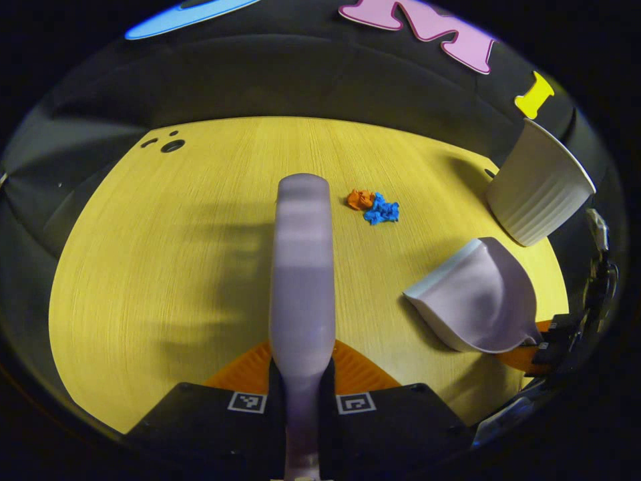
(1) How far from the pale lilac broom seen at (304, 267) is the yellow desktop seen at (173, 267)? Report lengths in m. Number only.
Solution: 0.169
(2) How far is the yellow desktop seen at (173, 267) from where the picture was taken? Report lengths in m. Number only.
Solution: 0.190
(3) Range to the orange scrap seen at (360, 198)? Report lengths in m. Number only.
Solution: 0.269
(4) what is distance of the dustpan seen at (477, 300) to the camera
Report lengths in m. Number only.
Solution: 0.218
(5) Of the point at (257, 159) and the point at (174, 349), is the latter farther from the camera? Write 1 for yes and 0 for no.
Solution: 0
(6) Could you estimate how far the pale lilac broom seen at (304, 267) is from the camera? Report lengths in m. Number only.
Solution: 0.114
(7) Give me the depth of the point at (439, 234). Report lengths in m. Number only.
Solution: 0.282
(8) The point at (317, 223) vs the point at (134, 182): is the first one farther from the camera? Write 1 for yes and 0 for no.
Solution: 0
